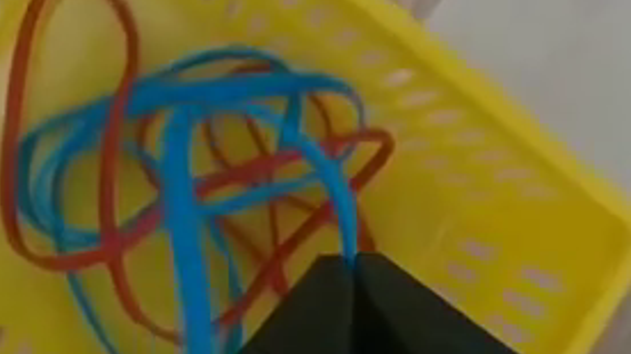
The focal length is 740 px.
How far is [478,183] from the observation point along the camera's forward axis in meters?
0.178

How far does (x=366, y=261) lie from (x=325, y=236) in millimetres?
91

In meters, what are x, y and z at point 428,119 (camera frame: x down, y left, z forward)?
(-0.013, -0.025, 0.163)

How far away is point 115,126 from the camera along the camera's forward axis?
0.175 m

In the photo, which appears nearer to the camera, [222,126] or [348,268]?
[348,268]

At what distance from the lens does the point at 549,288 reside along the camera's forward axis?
0.546 ft

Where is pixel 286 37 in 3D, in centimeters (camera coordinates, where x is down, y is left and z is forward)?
(-3.1, 0.7, 16.5)

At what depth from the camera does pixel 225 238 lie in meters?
0.188

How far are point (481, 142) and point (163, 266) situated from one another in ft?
0.273

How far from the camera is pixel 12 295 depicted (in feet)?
0.576

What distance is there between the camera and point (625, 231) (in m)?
0.155

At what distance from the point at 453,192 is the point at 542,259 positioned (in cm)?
3.1

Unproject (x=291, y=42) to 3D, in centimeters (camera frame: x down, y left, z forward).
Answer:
(-3.0, 0.6, 16.6)

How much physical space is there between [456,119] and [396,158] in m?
0.039

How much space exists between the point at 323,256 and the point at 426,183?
0.095 meters

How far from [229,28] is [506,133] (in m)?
0.071

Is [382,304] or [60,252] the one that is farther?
[60,252]

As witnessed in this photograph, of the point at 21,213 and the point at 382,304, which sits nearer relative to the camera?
the point at 382,304

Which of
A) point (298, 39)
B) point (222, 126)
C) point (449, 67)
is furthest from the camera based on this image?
point (222, 126)

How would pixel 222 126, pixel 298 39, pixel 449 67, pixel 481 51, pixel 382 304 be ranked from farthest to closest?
pixel 481 51 > pixel 222 126 > pixel 298 39 > pixel 449 67 > pixel 382 304

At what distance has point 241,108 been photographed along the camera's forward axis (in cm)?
18.3

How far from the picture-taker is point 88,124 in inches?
6.90

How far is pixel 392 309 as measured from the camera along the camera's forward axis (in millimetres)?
85
